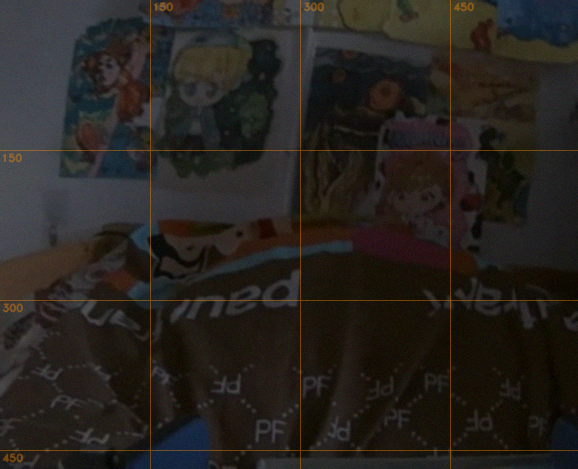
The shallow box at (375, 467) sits 50.1 cm from the camera.
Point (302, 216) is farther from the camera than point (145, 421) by 61.5 cm.
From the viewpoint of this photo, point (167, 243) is 99.6 cm away.
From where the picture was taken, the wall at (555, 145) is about 111.1 cm away.
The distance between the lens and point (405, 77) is 112.1 cm.
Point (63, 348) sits 60.5 cm from the camera.
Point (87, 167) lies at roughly 117.7 cm from the camera.
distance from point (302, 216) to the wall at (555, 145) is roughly 60.8 cm
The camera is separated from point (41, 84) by 117.3 cm.
